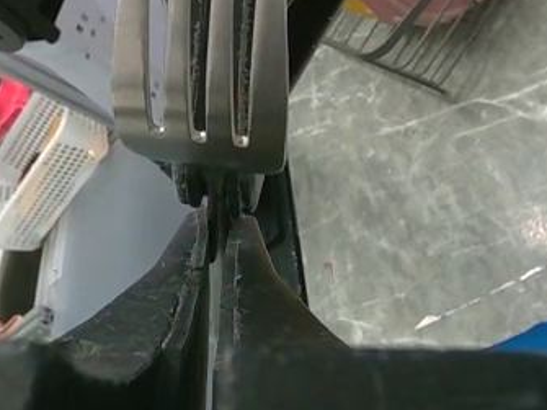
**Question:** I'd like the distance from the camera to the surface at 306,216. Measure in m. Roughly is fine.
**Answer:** Approx. 0.66 m

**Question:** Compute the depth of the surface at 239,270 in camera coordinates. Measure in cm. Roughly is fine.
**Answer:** Approx. 11 cm

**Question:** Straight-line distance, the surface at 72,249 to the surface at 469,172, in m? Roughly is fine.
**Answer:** Approx. 0.72 m

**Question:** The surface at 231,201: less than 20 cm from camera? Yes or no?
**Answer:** Yes

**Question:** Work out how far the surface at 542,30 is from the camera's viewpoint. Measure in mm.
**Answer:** Approx. 522 mm

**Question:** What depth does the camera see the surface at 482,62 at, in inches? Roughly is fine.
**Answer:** Approx. 22 in

